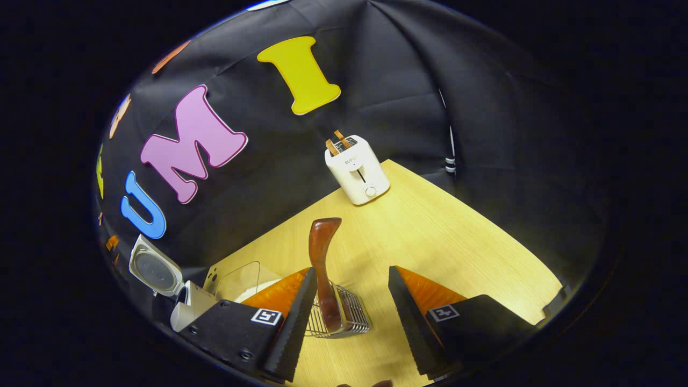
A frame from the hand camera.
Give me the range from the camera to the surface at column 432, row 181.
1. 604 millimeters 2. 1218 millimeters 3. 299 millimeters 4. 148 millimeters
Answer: 1
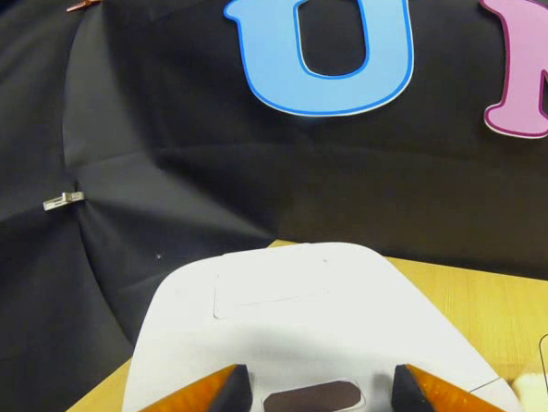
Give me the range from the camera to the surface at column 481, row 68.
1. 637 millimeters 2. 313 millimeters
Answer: 2
